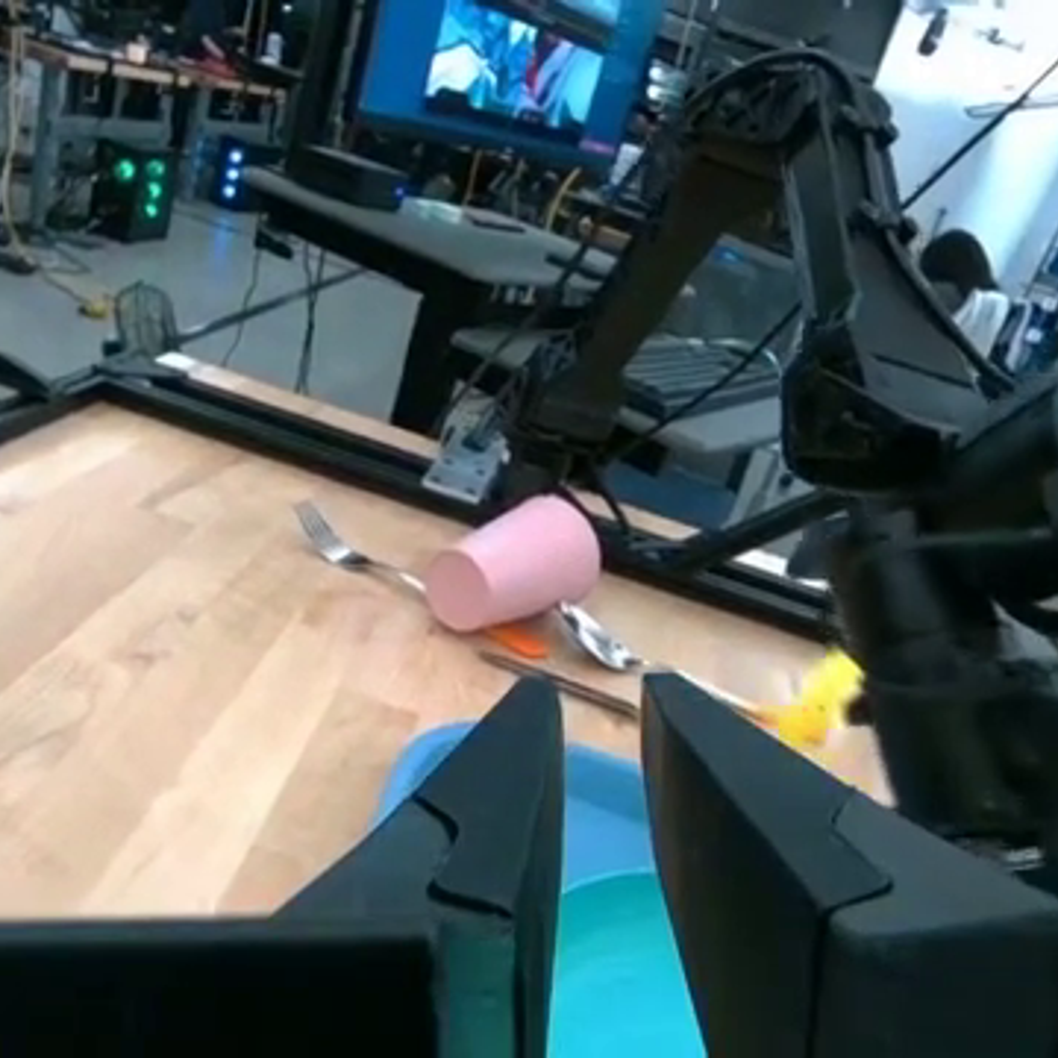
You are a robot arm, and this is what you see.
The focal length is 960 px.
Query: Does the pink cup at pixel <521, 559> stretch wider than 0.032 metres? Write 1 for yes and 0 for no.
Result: 1
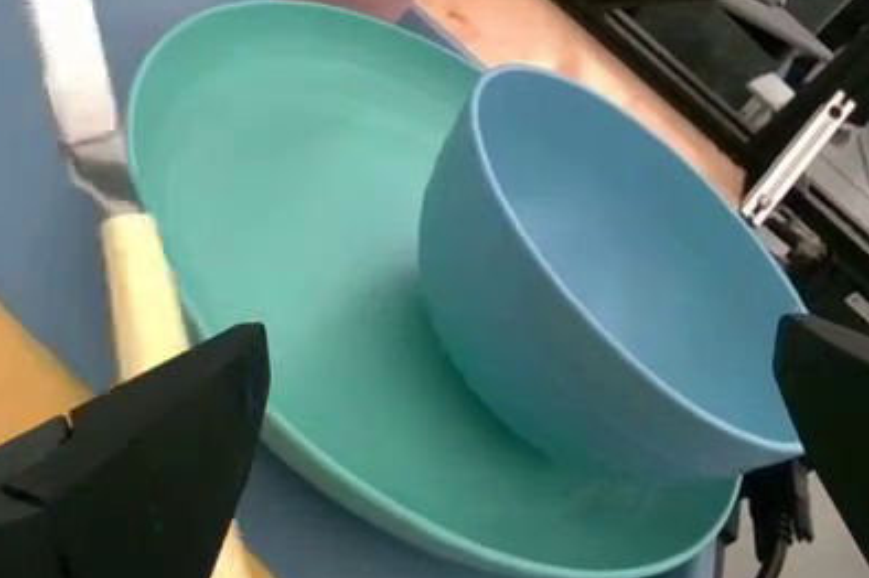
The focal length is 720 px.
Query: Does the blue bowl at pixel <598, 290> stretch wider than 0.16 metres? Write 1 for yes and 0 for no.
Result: 0
